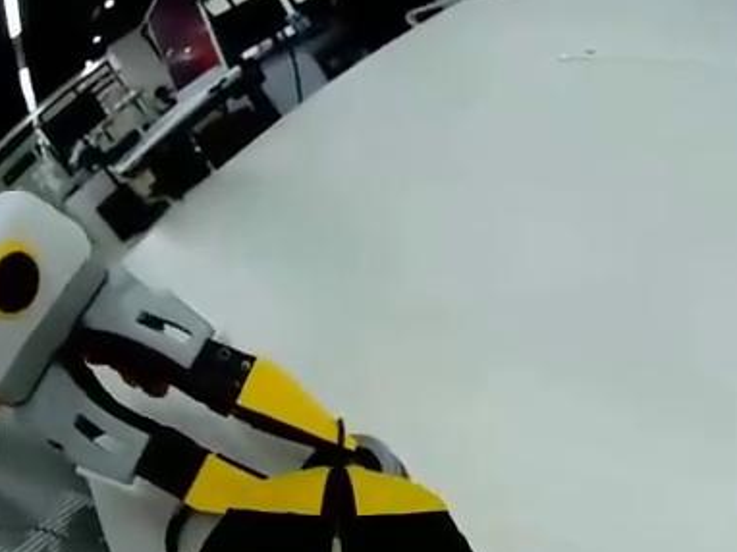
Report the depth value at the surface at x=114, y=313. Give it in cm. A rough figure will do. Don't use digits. fifteen centimetres
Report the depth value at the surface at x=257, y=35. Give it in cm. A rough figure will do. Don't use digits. two hundred twelve centimetres
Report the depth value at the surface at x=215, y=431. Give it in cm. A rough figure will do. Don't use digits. twenty centimetres
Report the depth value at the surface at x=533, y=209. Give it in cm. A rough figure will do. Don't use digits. twenty-two centimetres
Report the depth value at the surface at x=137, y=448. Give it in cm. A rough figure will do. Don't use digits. twelve centimetres
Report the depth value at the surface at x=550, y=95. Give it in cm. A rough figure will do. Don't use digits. thirty-one centimetres
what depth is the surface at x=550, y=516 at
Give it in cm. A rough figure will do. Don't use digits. eleven centimetres
